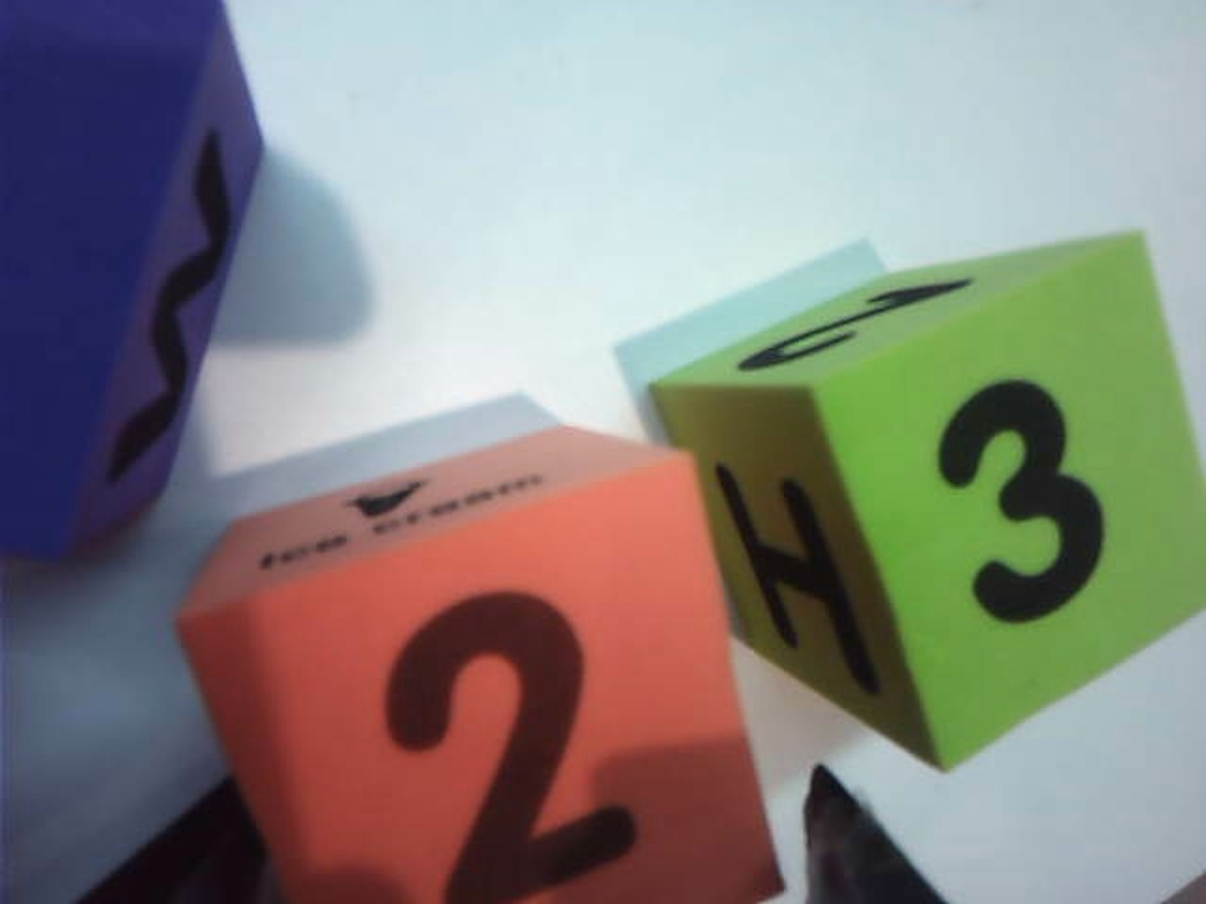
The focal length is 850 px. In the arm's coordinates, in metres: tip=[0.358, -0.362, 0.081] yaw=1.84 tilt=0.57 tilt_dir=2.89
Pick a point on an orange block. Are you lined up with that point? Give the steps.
Orange block: at (481, 699)
Spot straight below the gripper: (535, 796)
Offset right in the picture ≈ -0.008 m
Offset up in the picture ≈ 0.016 m
Picture right, in the arm's axes = (cos(yaw), sin(yaw)) = (cos(1.84), sin(1.84)) = (-0.266, 0.964)
Picture up, in the arm's axes = (-sin(yaw), cos(yaw)) = (-0.964, -0.266)
Move = offset right * picture right + offset up * picture up = -0.008 * (-0.266, 0.964) + 0.016 * (-0.964, -0.266) = (-0.013, -0.012) m
New position = tip + move = (0.358, -0.362) + (-0.013, -0.012) = (0.345, -0.374) m
Distance to move = sqrt((-0.013)^2 + (-0.012)^2) = 0.018 m
Lined up (within 0.02 m)? 0.018 < 0.02, so yes
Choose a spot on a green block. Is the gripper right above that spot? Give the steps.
Green block: at (943, 530)
Spot straight below the gripper: (535, 796)
Offset right in the picture ≈ 0.044 m
Offset up in the picture ≈ 0.030 m
Picture right, in the arm's axes = (cos(yaw), sin(yaw)) = (cos(1.84), sin(1.84)) = (-0.266, 0.964)
Picture up, in the arm's axes = (-sin(yaw), cos(yaw)) = (-0.964, -0.266)
Move = offset right * picture right + offset up * picture up = 0.044 * (-0.266, 0.964) + 0.030 * (-0.964, -0.266) = (-0.041, 0.034) m
New position = tip + move = (0.358, -0.362) + (-0.041, 0.034) = (0.317, -0.328) m
Distance to move = sqrt((-0.041)^2 + 0.034^2) = 0.053 m
Lined up (within 0.02 m)? 0.053 >= 0.02, so no
